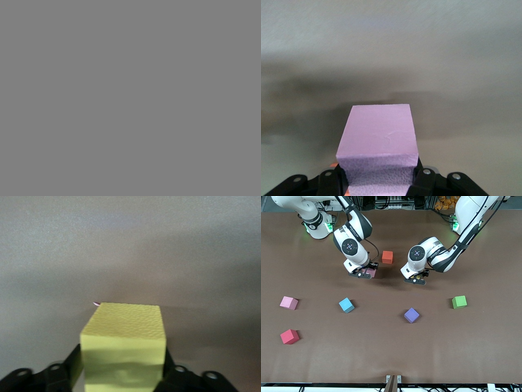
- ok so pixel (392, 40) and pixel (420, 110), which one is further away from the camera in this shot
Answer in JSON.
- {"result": "pixel (420, 110)"}
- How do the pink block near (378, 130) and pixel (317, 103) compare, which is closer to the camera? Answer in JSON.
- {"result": "pink block near (378, 130)"}
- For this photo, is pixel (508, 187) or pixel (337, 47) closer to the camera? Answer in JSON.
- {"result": "pixel (337, 47)"}
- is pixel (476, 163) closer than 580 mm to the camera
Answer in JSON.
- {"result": true}
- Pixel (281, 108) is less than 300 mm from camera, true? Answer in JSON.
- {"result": true}
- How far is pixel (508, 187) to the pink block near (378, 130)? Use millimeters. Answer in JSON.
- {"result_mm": 281}
